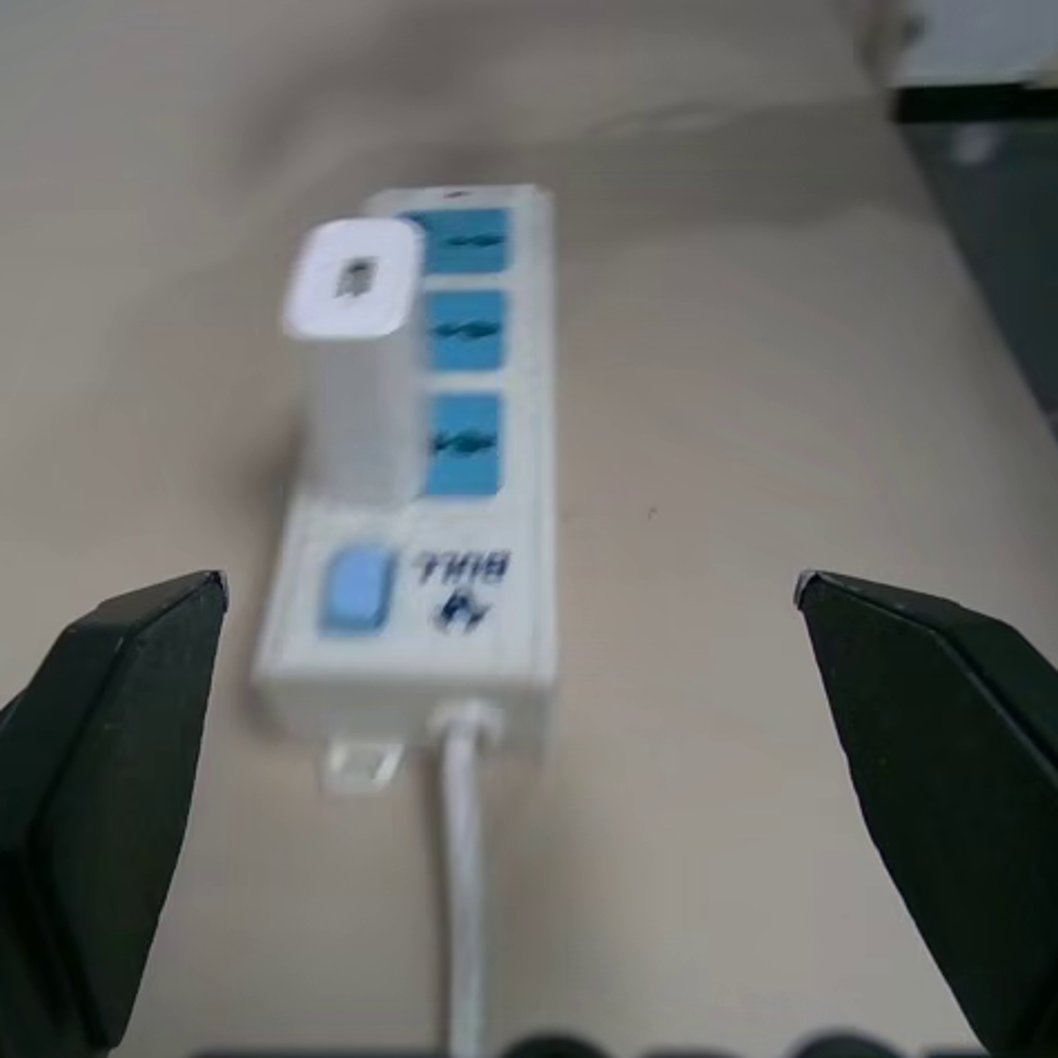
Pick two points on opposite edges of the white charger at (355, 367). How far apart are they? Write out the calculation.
Physical size ≈ 5.7 cm
Edges: (352, 219), (358, 504)
Size in pixels = sqrt((358 - 352)^2 + (504 - 219)^2) = 285 px
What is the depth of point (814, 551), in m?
0.213
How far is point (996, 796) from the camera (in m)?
0.070
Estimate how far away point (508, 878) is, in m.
0.172
